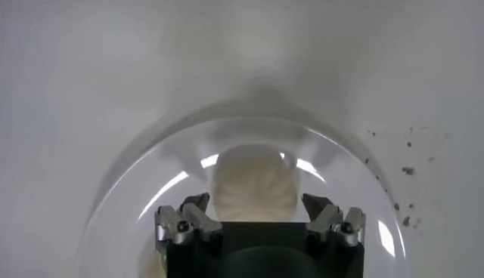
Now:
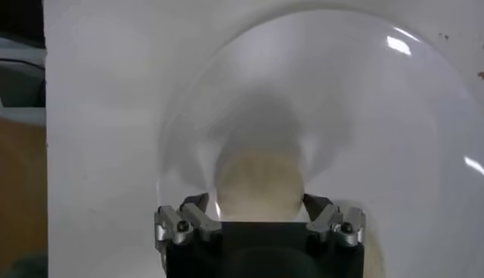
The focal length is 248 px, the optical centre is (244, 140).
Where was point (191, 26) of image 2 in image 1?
[126, 115]
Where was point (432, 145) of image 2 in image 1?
hidden
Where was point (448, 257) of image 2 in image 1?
out of view
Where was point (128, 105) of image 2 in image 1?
[58, 189]
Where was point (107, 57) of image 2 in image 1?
[40, 141]
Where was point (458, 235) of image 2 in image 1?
out of view
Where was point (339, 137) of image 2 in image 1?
hidden
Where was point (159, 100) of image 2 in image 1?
[90, 185]
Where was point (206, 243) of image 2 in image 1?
on the gripper
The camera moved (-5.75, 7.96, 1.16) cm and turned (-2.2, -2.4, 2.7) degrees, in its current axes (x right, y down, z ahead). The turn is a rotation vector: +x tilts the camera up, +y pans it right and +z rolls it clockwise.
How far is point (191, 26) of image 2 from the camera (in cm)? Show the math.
In image 1: (126, 115)
Lens distortion: small
Without the rotation = (126, 115) rotated by (2.2, 2.4, -2.7) degrees = (137, 111)
Shift in y = 111 − 26 = 85 px
Pixels from centre = 111 − 140 = -29 px
Depth = (focal length × move down − pixels from centre × move ahead) / shift = (248 × 7.96 − (-29) × 1.16) / 85 = (1974.08 − (-33.64)) / 85 = 2007.72 / 85 = 23.6 cm
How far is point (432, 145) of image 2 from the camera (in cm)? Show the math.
In image 1: hidden, so can't triangulate
Depth by eye ≈ 24.2 cm
